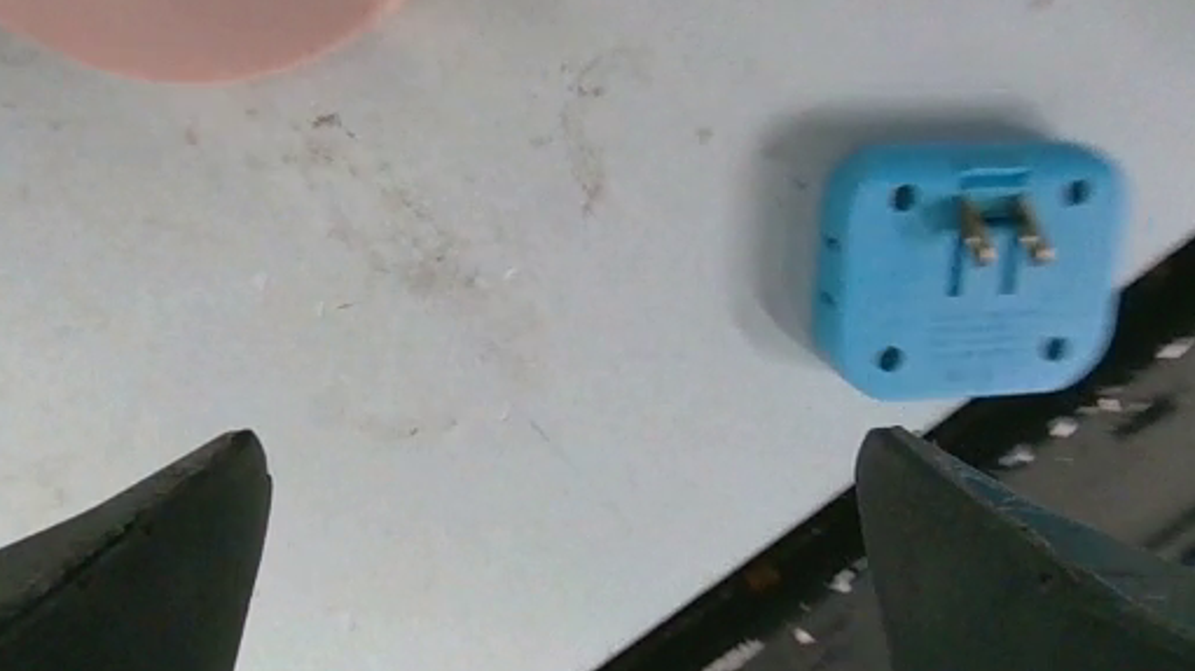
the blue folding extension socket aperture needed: 6.7 centimeters
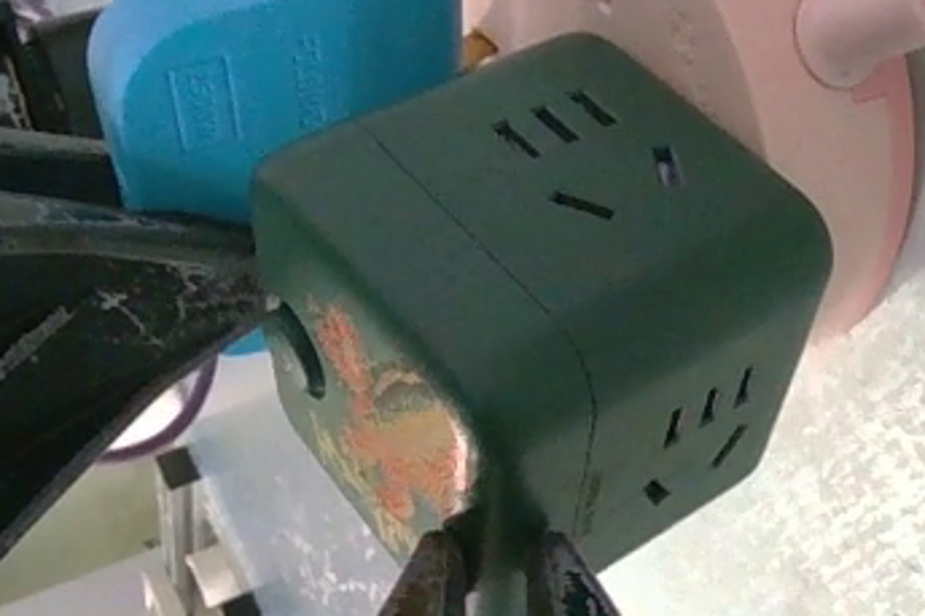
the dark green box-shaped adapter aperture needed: 8.0 centimeters
